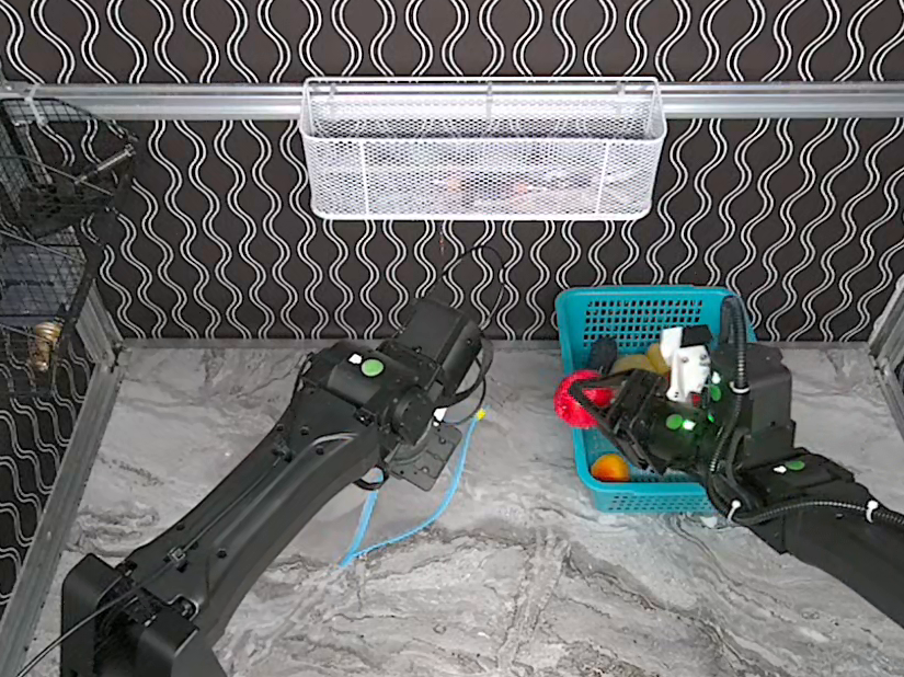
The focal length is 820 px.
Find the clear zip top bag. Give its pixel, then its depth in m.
(400, 508), 1.061 m
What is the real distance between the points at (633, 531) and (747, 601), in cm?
15.6
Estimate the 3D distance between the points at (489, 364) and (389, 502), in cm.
42.9
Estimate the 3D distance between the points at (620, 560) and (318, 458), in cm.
56.8
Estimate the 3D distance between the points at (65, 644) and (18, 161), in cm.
70.9
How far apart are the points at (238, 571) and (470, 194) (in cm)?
52.1
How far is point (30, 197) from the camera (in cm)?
94.8
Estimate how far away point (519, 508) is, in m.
1.049
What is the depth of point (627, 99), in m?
0.923
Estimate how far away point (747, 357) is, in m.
0.692
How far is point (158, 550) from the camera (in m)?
0.489
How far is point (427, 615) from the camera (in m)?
0.960
